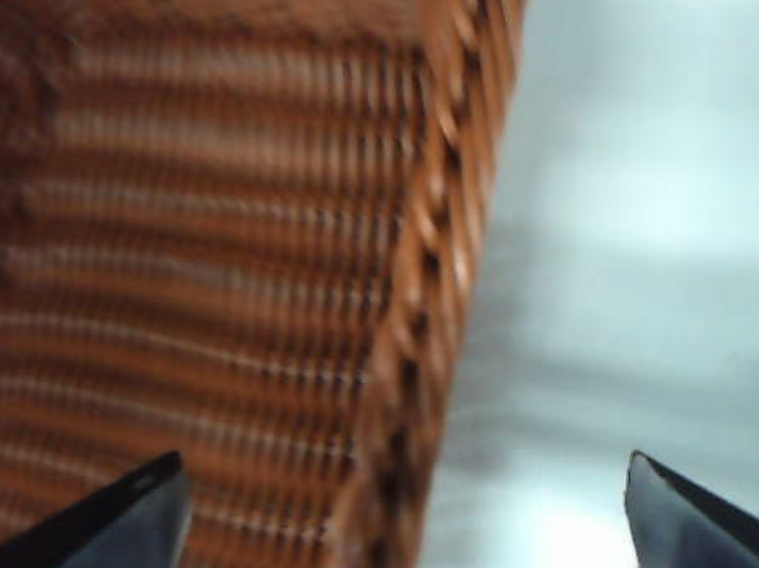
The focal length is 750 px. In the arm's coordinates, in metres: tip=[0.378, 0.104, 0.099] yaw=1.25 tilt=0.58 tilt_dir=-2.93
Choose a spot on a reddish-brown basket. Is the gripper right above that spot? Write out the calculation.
Reddish-brown basket: at (178, 166)
Going straight down, the gripper lands at: (490, 456)
Gap right in the image ≈ -0.092 m
Gap up in the image ≈ 0.084 m
Image right, in the arm's axes = (cos(yaw), sin(yaw)) = (cos(1.25), sin(1.25)) = (0.315, 0.949)
Image up, in the arm's axes = (-sin(yaw), cos(yaw)) = (-0.949, 0.315)
Move = gap right × image right + gap up × image up = -0.092 × (0.315, 0.949) + 0.084 × (-0.949, 0.315) = (-0.109, -0.061) m
Target = tip + move = (0.378, 0.104) + (-0.109, -0.061) = (0.269, 0.043) m
Length of the move = √((-0.109)² + (-0.061)²) = 0.125 m
Lined up (within 0.02 m)? 0.125 ≥ 0.02, so no
